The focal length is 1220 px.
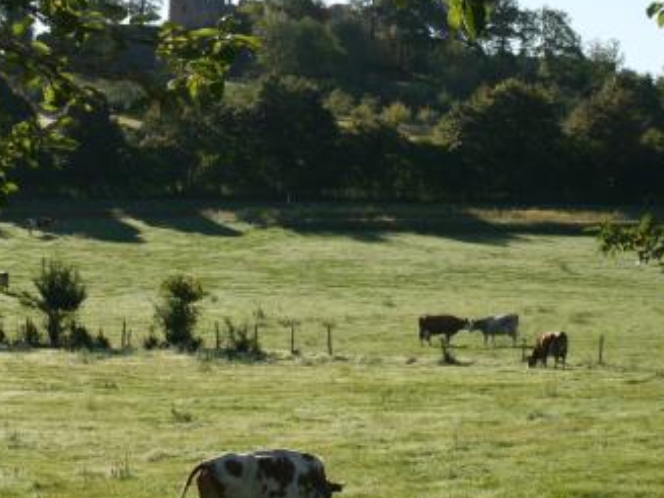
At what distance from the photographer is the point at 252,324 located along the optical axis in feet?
179

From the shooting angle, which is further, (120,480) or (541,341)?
(541,341)

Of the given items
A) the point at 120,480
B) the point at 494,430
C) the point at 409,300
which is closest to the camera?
the point at 120,480

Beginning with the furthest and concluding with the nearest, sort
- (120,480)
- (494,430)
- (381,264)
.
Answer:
1. (381,264)
2. (494,430)
3. (120,480)

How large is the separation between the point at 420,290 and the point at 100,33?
5887 cm

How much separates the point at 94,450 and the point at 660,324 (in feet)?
112

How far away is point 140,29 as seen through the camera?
7.77m

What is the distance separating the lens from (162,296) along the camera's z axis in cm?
5431

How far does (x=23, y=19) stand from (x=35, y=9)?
203 millimetres

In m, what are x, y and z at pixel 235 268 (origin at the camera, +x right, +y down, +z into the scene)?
(-5.71, 1.13, 72.60)

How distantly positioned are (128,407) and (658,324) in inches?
1142

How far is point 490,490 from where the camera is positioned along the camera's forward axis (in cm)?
2058

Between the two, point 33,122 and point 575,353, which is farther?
point 575,353

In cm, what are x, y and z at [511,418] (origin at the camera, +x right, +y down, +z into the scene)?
(443, 417, 3023)

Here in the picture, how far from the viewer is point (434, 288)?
6702 centimetres

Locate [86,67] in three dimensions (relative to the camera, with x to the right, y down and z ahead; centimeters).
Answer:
(-156, -115, 769)

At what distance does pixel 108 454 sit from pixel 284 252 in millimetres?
53778

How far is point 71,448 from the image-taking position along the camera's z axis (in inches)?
1028

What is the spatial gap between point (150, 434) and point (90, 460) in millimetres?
3486

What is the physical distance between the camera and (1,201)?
8855 millimetres

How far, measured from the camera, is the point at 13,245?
3087 inches

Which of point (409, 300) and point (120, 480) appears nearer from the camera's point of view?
point (120, 480)

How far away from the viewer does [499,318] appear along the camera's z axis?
5279cm
